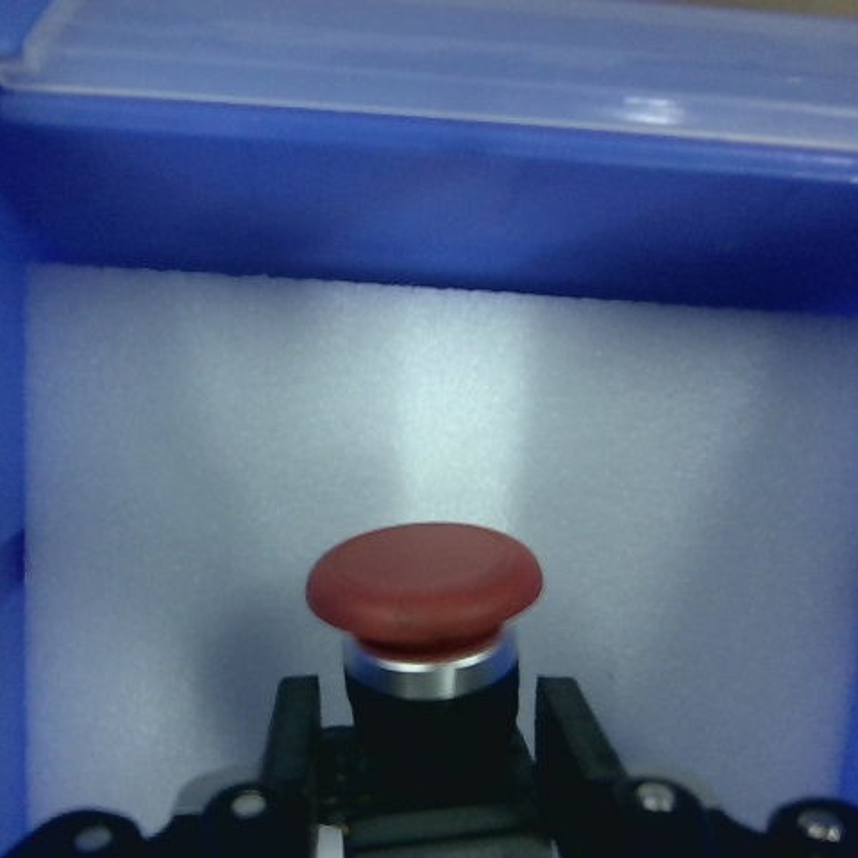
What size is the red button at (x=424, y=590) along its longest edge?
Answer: 40 mm
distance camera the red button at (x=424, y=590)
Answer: 139 mm
